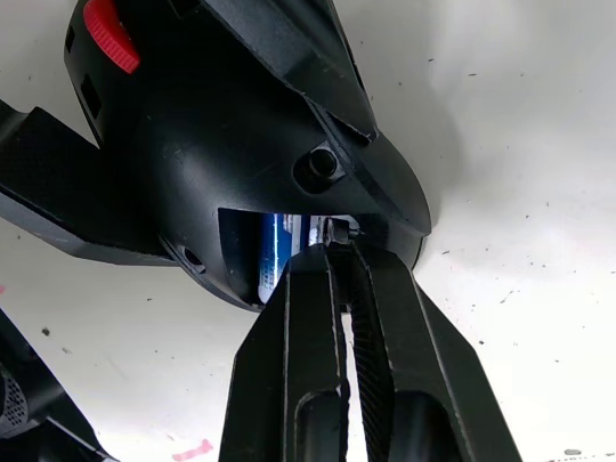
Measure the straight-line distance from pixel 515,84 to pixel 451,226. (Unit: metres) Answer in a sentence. The distance separating pixel 515,84 and pixel 451,226 is roughly 0.037 m.
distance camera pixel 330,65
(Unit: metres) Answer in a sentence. Pixel 330,65 sits 0.073 m from the camera.
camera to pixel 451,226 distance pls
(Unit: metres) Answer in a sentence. Pixel 451,226 appears at a camera distance of 0.119 m.
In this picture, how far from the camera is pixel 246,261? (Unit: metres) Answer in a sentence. The depth of pixel 246,261 is 0.105 m.
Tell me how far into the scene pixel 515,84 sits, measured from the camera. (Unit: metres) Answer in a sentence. The distance from the camera to pixel 515,84 comes out to 0.104 m.
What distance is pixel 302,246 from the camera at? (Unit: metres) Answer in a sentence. From where the picture was taken, pixel 302,246 is about 0.104 m away.
